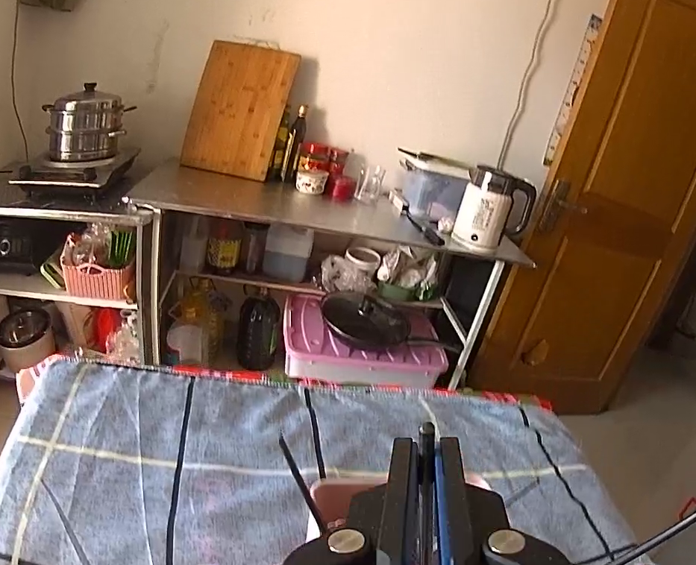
<question>Which is closer to the camera if you compare the surface at x=183, y=238 and the surface at x=254, y=442?</question>
<answer>surface at x=254, y=442</answer>
<question>Which is closer to the camera if you compare the surface at x=462, y=151 and the surface at x=161, y=171?</question>
<answer>surface at x=161, y=171</answer>
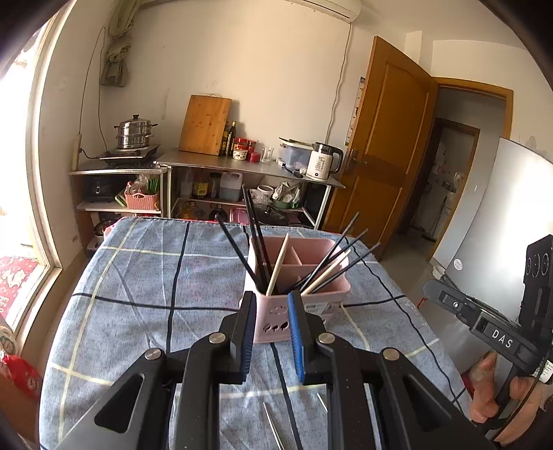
<question>Which is closer to the camera if you compare the surface at x=307, y=423 and the surface at x=402, y=147?</question>
<answer>surface at x=307, y=423</answer>
<question>Which is closer to the camera if you compare the surface at x=438, y=213 and the surface at x=438, y=299?</question>
<answer>surface at x=438, y=299</answer>
